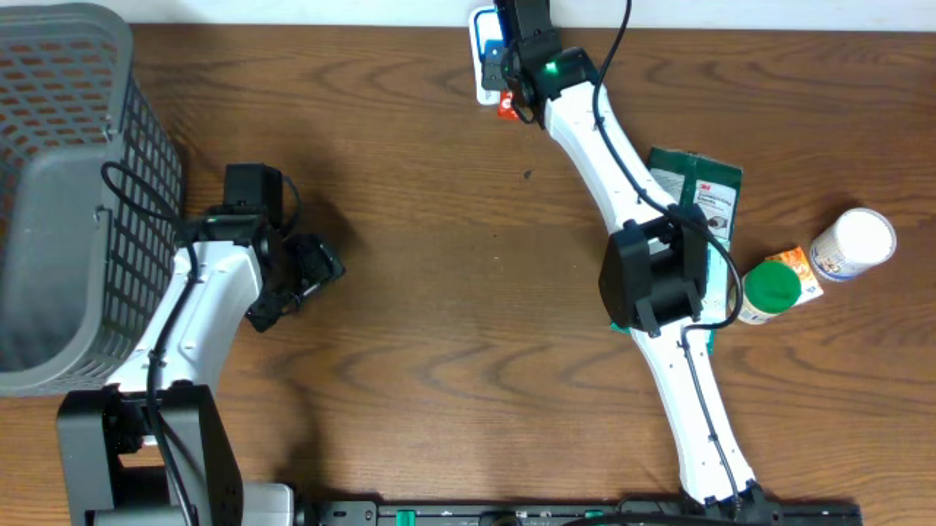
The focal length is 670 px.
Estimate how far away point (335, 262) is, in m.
0.803
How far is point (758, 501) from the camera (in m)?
0.686
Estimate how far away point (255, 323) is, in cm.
80.0
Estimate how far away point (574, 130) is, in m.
0.692
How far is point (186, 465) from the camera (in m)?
0.427
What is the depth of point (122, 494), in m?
0.441
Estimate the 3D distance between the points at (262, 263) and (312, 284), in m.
0.162
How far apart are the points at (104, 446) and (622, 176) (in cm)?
49.0
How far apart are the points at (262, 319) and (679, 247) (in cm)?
47.0
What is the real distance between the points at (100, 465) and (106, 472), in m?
0.006
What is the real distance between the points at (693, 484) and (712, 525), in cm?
4.2
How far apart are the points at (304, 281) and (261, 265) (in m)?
0.167
